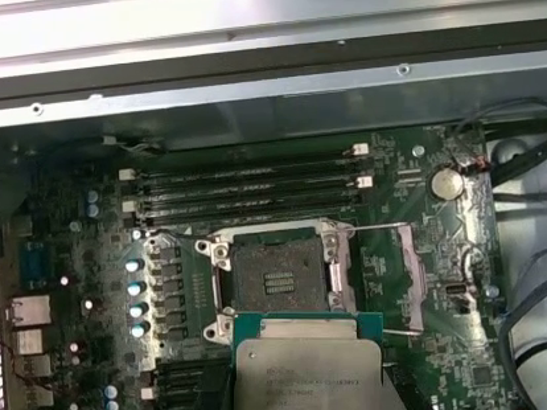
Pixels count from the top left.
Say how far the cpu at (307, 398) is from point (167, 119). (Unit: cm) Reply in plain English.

It comes to 16.6 centimetres.

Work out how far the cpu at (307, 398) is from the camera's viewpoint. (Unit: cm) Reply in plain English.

The cpu at (307, 398) sits about 16.0 centimetres away.

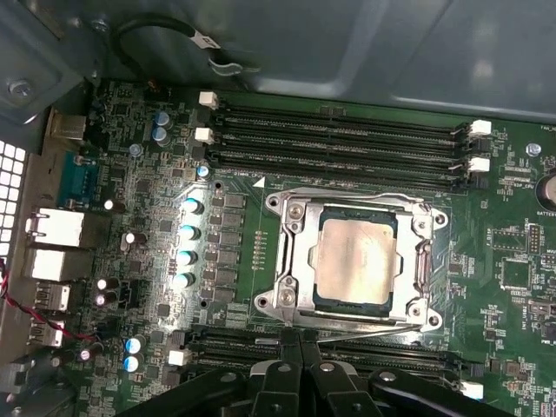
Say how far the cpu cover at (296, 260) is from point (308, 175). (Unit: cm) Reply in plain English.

It comes to 4.8 centimetres.

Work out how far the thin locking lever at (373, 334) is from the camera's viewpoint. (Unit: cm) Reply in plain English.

The thin locking lever at (373, 334) sits about 18.5 centimetres away.

